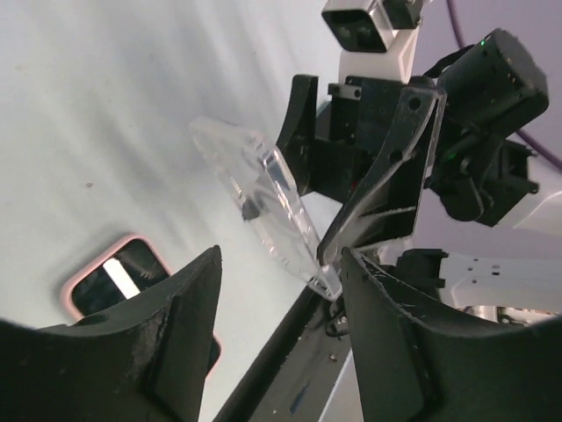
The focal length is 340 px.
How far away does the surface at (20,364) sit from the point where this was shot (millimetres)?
41 mm
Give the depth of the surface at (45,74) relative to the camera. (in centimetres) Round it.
24 cm
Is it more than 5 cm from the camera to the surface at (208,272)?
yes
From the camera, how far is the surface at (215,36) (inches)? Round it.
14 in
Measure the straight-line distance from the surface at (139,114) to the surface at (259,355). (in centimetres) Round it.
28 cm
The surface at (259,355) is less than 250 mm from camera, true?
no
